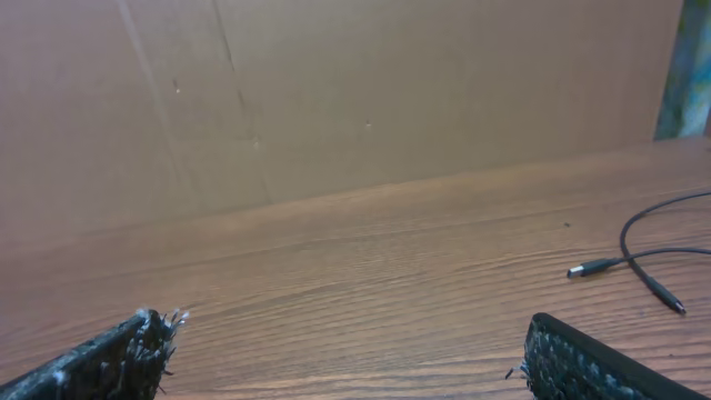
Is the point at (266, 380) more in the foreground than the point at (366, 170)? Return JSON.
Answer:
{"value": true}
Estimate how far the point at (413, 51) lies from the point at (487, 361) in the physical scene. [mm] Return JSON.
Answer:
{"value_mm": 441}
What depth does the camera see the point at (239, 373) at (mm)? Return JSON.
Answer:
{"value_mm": 321}
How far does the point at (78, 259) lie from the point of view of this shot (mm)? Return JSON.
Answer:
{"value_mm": 591}
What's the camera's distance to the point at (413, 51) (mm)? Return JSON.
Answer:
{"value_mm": 548}
